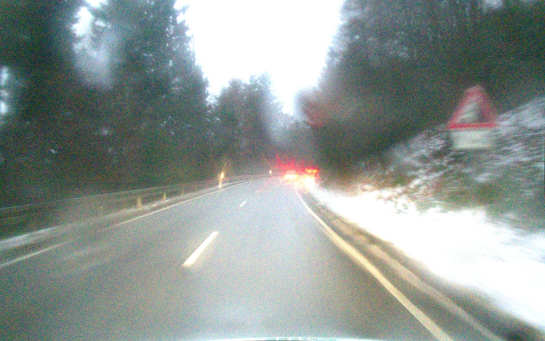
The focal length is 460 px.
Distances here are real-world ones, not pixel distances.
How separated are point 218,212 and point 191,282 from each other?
35.5ft

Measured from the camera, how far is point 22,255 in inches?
313

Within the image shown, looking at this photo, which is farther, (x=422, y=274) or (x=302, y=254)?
(x=302, y=254)

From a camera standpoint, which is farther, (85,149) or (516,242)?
(85,149)

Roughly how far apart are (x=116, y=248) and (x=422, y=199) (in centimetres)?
1209

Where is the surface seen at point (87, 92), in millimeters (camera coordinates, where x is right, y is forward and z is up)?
(-9830, 23821, 3704)

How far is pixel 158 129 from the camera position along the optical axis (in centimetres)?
4481

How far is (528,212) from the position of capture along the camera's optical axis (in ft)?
33.3

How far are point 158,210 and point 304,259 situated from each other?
10.1m

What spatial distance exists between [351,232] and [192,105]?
4976 cm

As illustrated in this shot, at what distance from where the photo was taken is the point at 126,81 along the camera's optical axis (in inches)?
1139

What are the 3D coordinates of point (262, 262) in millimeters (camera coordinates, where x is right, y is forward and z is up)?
(-250, 7792, -1539)

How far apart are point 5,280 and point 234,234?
5571mm

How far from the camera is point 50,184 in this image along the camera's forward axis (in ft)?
79.9

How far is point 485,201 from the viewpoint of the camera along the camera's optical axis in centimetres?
1292

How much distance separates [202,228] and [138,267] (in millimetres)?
4905

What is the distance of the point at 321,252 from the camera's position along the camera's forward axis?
28.7 feet

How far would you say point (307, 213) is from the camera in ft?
56.9

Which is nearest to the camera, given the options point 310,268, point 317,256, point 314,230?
point 310,268

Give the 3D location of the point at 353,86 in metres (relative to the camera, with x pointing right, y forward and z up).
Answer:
(5.40, 32.36, 5.47)

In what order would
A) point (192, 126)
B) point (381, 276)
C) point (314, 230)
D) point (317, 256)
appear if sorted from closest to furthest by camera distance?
point (381, 276), point (317, 256), point (314, 230), point (192, 126)

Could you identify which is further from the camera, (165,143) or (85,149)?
(165,143)

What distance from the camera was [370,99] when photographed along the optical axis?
35493 mm
